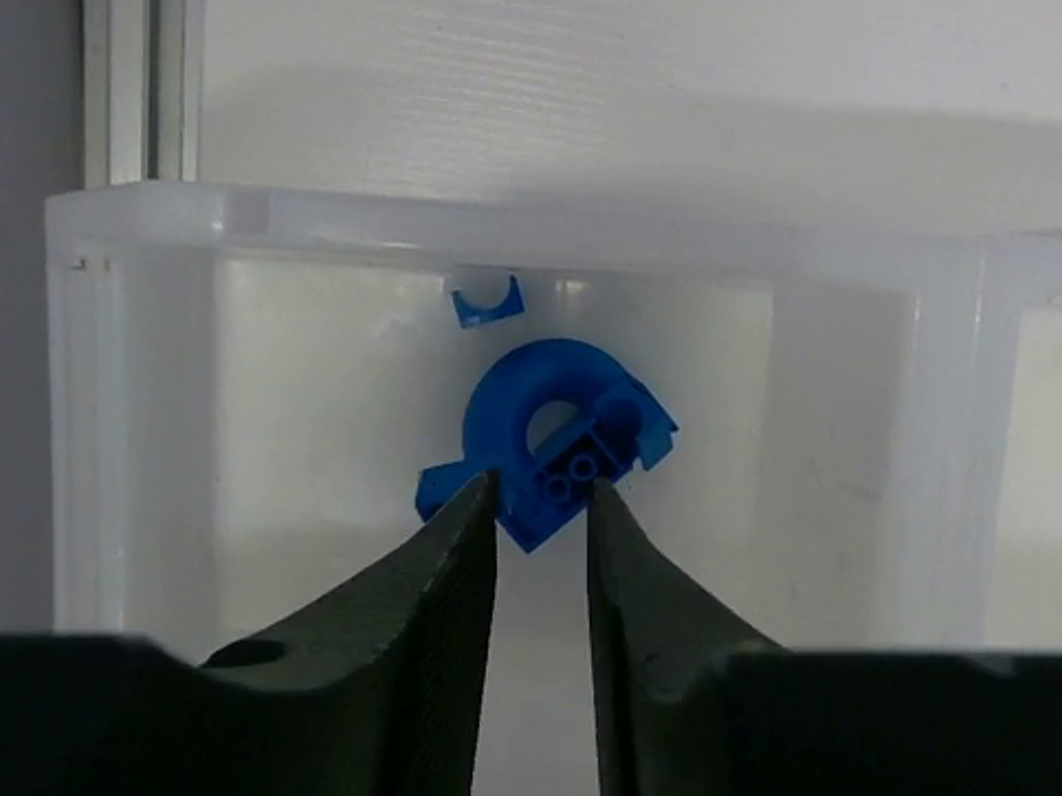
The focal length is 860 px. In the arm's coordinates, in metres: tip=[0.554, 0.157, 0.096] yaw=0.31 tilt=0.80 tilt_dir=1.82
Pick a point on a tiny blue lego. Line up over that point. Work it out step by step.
Tiny blue lego: at (616, 425)
Going straight down, the gripper lands at: (534, 439)
Error right in the picture ≈ 0.019 m
Error up in the picture ≈ 0.003 m
Picture right, in the arm's axes = (cos(yaw), sin(yaw)) = (cos(0.31), sin(0.31)) = (0.952, 0.305)
Picture up, in the arm's axes = (-sin(yaw), cos(yaw)) = (-0.305, 0.952)
Move = error right × picture right + error up × picture up = 0.019 × (0.952, 0.305) + 0.003 × (-0.305, 0.952) = (0.017, 0.009) m
Target = tip + move = (0.554, 0.157) + (0.017, 0.009) = (0.571, 0.166) m
Length of the move = √(0.017² + 0.009²) = 0.019 m
Lined up before the move (within 0.02 m)? 0.019 < 0.02, so yes
